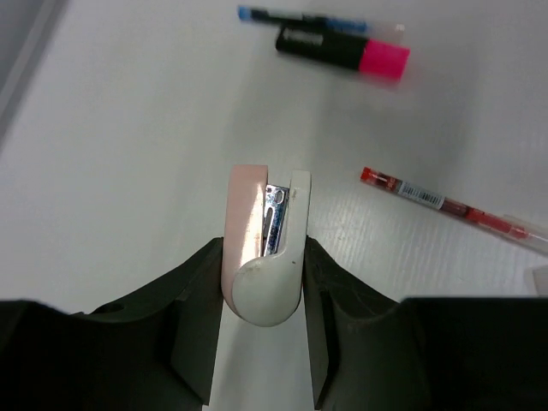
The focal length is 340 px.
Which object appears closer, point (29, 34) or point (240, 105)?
point (240, 105)

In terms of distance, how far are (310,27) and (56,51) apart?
0.805 feet

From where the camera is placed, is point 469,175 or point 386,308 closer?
point 386,308

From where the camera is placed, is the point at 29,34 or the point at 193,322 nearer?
the point at 193,322

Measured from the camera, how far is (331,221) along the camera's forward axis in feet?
0.800

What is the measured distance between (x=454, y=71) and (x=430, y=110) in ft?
0.123

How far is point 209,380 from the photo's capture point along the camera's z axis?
0.365ft

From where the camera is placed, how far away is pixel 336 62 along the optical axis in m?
0.262

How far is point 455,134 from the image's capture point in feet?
0.801

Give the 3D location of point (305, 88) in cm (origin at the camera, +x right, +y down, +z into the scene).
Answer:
(2.3, -9.5, 27.1)

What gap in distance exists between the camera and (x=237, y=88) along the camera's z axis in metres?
0.281

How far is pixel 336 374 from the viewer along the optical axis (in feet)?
0.212

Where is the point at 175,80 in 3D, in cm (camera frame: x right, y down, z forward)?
(-8.9, -10.9, 29.2)

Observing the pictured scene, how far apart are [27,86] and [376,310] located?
38.5cm

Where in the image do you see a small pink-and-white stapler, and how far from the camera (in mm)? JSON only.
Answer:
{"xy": [261, 215], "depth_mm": 133}

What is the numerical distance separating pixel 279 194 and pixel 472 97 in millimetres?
198

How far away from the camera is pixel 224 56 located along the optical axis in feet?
0.951

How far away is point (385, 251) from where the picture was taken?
0.233m
